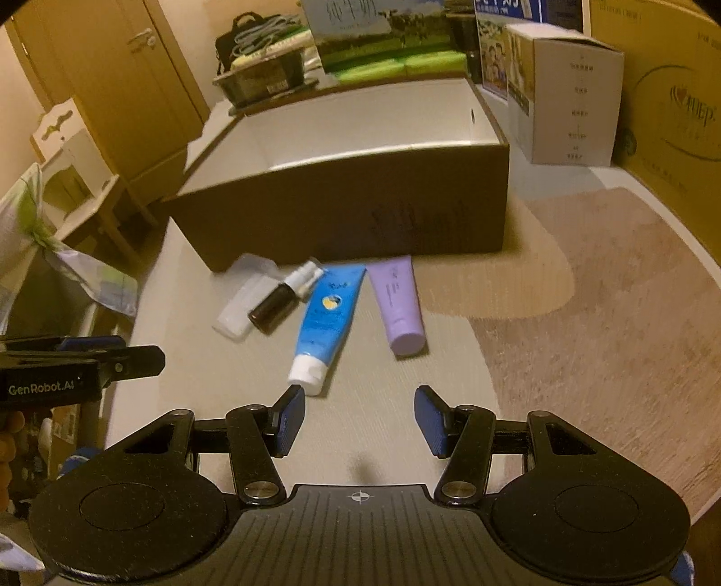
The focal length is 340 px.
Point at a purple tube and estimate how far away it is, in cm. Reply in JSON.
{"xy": [399, 304], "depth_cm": 27.1}
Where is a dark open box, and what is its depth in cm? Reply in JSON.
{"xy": [343, 212], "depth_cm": 29.6}
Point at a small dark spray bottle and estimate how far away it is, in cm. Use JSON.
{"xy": [283, 299], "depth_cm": 31.7}
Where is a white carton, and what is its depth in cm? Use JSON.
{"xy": [568, 98], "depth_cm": 29.6}
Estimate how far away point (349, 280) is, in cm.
32.6
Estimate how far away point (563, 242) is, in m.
0.299
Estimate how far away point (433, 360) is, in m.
0.263
